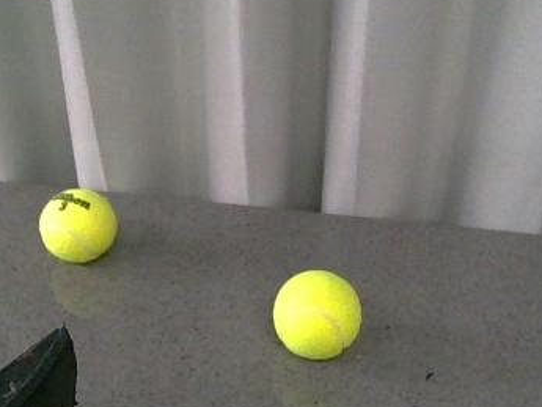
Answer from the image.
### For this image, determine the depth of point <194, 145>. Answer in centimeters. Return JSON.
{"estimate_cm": 68.7}

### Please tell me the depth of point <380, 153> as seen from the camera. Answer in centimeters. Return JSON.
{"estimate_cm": 63.6}

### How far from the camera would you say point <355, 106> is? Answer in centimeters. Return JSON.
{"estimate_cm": 60.6}

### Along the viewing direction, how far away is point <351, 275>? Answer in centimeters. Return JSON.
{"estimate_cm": 57.7}

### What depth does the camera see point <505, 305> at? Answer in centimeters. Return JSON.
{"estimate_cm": 54.2}

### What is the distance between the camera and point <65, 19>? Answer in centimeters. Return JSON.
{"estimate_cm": 59.9}

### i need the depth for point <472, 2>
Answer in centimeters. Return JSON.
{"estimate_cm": 56.3}

